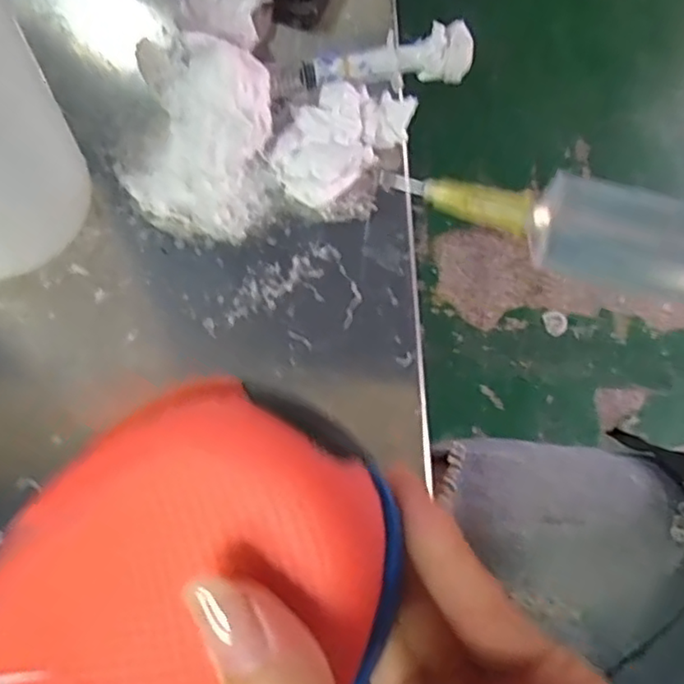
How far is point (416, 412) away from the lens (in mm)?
292

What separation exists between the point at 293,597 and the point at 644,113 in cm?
144.6

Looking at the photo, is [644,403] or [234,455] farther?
[644,403]

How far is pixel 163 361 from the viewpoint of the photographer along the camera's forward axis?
29.1 centimetres

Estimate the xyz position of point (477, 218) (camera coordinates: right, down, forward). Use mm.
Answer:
(254, -232, 1210)

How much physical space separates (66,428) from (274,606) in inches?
7.74

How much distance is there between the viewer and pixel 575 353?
111.7 cm

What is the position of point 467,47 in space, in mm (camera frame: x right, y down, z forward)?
(65, -154, 337)

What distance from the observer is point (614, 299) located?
3.846ft

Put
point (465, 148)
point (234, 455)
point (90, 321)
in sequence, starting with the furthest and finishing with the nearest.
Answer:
point (465, 148)
point (90, 321)
point (234, 455)

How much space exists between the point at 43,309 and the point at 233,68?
0.472ft

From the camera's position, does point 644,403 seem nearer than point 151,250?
No

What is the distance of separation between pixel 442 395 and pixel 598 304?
360 mm

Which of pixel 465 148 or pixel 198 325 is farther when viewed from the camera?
pixel 465 148

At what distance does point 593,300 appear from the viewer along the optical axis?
1174 millimetres

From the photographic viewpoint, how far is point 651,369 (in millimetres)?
1116

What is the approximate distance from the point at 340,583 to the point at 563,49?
1341mm

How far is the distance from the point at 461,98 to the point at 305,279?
109.1 centimetres

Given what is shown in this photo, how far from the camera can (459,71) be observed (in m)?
0.35

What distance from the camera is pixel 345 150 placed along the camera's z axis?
1.079 feet

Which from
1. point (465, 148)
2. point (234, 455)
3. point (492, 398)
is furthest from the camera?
point (465, 148)

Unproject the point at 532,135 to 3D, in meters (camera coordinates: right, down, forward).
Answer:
(0.388, -0.422, 1.315)

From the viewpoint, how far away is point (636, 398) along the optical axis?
3.581 feet
